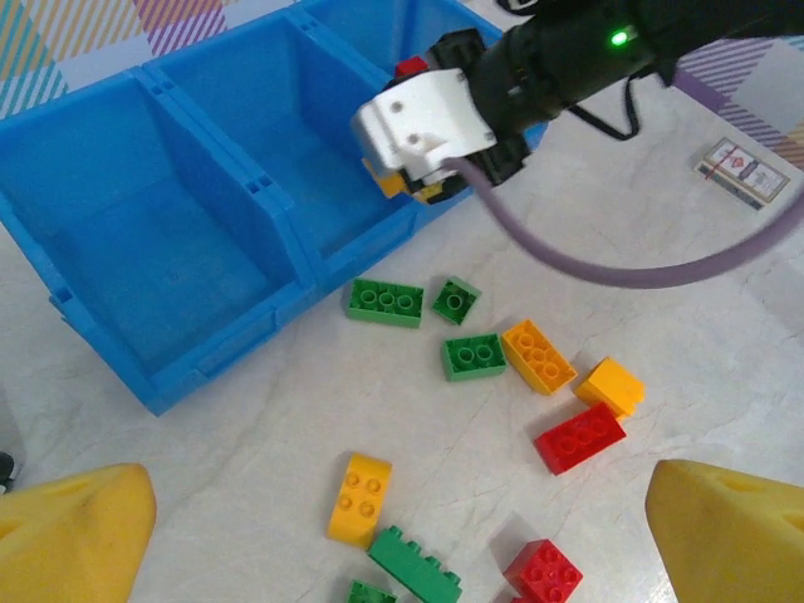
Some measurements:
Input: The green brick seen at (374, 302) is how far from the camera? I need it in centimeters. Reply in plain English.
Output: The camera sees the green brick seen at (374, 302) at a depth of 42.9 cm.
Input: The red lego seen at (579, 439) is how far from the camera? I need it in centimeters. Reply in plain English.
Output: The camera sees the red lego seen at (579, 439) at a depth of 38.5 cm.
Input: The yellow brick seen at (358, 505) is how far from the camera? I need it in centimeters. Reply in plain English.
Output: The camera sees the yellow brick seen at (358, 505) at a depth of 34.8 cm.
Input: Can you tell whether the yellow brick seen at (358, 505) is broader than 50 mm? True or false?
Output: False
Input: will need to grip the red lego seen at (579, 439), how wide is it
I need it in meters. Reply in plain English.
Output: A grasp on the red lego seen at (579, 439) requires a jaw opening of about 0.030 m.
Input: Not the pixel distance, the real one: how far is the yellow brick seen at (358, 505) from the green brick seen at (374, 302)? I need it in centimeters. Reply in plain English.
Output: The Euclidean distance from the yellow brick seen at (358, 505) to the green brick seen at (374, 302) measures 16.6 cm.
